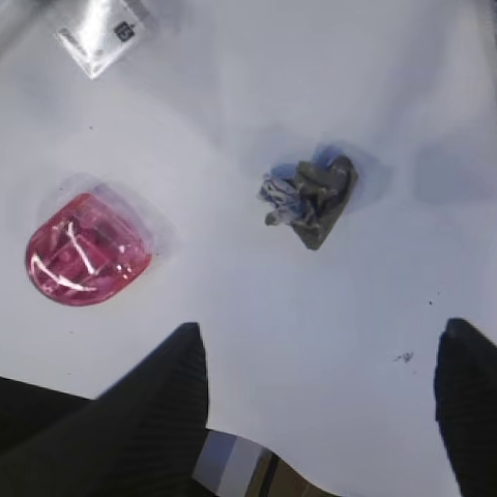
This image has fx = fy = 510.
the pink pencil sharpener - width: 4.2 cm
the pink pencil sharpener depth from viewpoint: 18.7 cm
